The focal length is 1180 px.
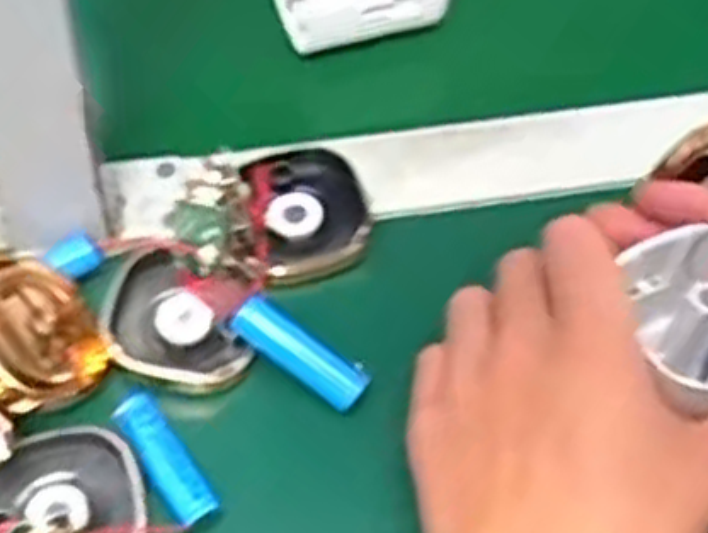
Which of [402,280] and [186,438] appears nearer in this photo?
[186,438]

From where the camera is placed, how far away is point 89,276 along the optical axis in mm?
427

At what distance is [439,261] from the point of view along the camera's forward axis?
0.45m

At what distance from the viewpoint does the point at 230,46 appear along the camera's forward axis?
2.664ft

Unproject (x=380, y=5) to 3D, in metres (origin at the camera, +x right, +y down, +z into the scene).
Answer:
(0.011, -0.107, 0.489)

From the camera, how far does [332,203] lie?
450 mm

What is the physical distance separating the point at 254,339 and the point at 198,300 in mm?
31

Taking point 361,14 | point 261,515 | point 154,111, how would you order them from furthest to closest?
point 154,111
point 361,14
point 261,515

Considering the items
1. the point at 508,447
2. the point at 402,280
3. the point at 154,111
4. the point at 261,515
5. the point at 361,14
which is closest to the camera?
the point at 508,447

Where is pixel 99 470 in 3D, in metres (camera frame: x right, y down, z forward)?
(-0.085, 0.068, 0.389)

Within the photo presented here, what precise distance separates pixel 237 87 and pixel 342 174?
1.237 feet

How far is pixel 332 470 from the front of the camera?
0.40 metres

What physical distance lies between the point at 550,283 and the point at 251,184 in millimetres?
131

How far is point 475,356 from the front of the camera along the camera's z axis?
37.0 cm

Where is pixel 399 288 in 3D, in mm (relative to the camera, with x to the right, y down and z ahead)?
(16, 8, 436)

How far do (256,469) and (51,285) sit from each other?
9.7 cm

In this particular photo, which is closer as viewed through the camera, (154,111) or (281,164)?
(281,164)

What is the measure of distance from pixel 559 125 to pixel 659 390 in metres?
0.17

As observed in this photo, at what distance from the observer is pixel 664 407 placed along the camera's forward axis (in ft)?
1.15

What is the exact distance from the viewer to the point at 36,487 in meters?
0.38

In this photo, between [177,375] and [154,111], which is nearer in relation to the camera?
[177,375]

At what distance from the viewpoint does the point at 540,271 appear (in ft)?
1.23

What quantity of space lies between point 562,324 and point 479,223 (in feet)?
0.35
